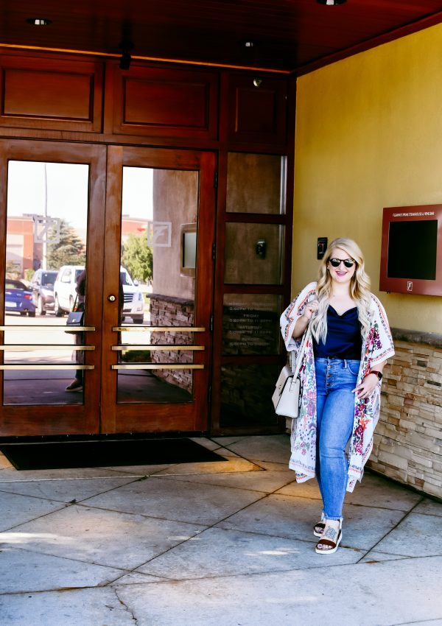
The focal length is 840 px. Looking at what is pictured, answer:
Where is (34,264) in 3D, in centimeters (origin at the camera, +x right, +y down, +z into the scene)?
(-148, -39, 670)

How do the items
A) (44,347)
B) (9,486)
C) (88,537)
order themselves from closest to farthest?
1. (88,537)
2. (9,486)
3. (44,347)

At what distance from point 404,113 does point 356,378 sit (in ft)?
7.38

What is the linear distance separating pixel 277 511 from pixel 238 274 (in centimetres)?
255

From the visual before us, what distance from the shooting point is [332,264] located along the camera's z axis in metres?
4.62

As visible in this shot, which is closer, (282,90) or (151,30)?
(151,30)

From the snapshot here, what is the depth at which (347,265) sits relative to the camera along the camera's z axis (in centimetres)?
459

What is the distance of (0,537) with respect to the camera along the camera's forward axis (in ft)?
15.0

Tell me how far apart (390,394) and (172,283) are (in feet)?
6.98

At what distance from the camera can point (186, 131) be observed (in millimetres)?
7000

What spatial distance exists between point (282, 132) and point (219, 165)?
0.66 m

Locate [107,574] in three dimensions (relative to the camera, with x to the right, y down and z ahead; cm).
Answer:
(-55, 127, 407)

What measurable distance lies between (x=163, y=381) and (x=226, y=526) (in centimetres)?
238

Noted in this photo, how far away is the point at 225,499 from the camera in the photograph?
541cm

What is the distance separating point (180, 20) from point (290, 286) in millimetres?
2552

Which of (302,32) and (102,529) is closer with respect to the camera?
(102,529)

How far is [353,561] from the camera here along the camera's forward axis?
172 inches

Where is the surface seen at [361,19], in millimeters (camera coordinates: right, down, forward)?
(941, -1969, 5625)

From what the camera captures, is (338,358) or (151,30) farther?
(151,30)

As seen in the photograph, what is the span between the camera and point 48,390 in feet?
22.4

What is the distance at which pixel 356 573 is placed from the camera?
4.20 meters

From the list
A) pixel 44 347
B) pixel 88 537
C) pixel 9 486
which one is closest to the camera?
pixel 88 537

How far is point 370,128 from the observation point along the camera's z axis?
6.30 metres
